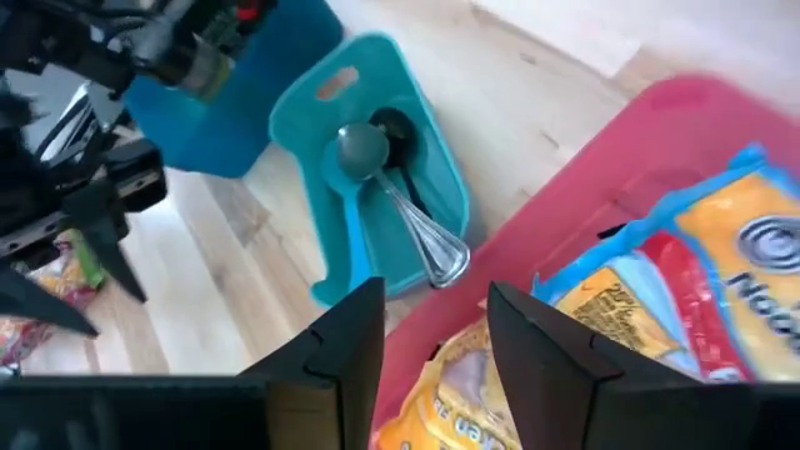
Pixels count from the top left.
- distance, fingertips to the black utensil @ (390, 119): 20 cm
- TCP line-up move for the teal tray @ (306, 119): 8 cm left / 3 cm up
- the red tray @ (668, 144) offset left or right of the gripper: 10 cm right
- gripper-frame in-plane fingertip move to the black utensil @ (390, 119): 2 cm left / 3 cm up
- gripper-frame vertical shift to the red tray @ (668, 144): 3 cm up
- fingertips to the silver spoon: 7 cm
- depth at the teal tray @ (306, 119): 29 cm
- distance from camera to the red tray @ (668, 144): 17 cm
